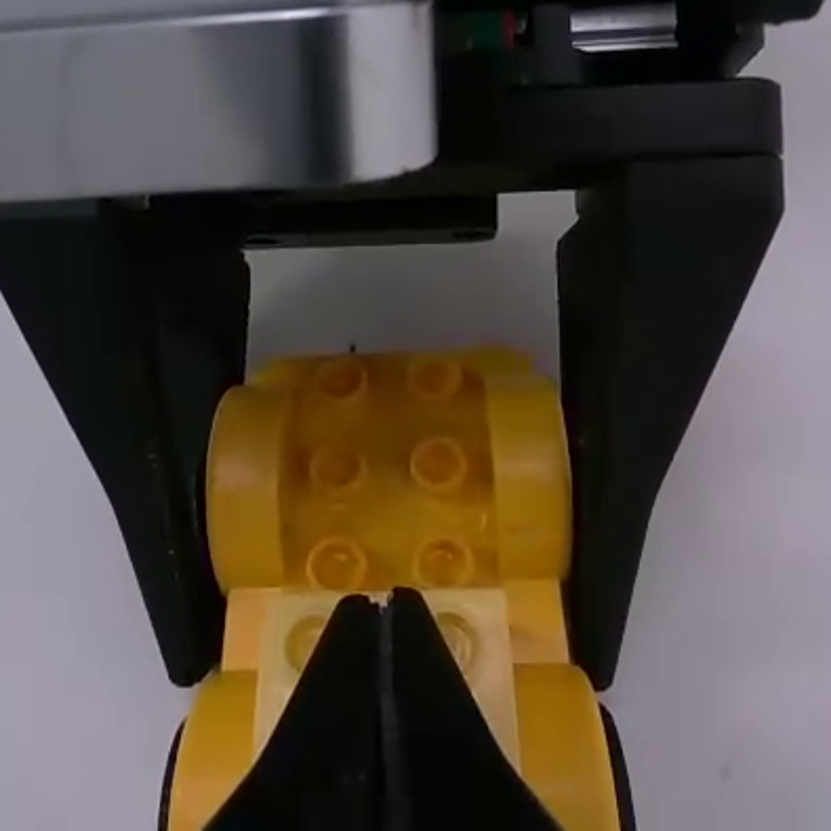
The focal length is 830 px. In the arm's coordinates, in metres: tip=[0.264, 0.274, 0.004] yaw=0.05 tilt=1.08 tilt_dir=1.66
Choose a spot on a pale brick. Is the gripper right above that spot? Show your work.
Pale brick: at (484, 649)
Where the gripper would land: (401, 716)
Offset right in the image ≈ 0.013 m
Offset up in the image ≈ 0.000 m
Image right, in the arm's axes = (cos(yaw), sin(yaw)) = (cos(0.05), sin(0.05)) = (0.999, 0.050)
Image up, in the arm's axes = (-sin(yaw), cos(yaw)) = (-0.050, 0.999)
Move = offset right × image right + offset up × image up = 0.013 × (0.999, 0.050) + 0.000 × (-0.050, 0.999) = (0.013, 0.001) m
Goal = tip + move = (0.264, 0.274) + (0.013, 0.001) = (0.277, 0.275) m
Distance to move = √(0.013² + 0.001²) = 0.013 m
Lined up (within 0.02 m)? 0.013 < 0.02, so yes
